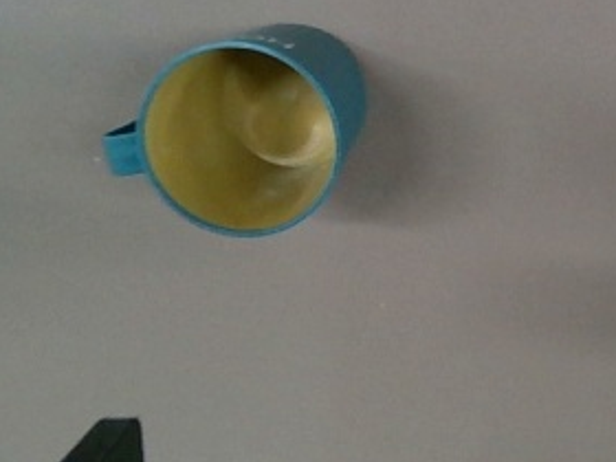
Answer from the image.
Along the camera's viewing axis, pixel (262, 302) is 48 cm out.
The real-world distance between pixel (262, 302) and pixel (276, 416) is approximately 7 cm.
The picture puts pixel (562, 430) at a depth of 47 cm.
Relative to the camera, pixel (251, 203) sits at a depth of 40 cm.
The range from the camera to pixel (295, 12) is 43 cm.
Pixel (496, 170) has a depth from the camera of 43 cm.
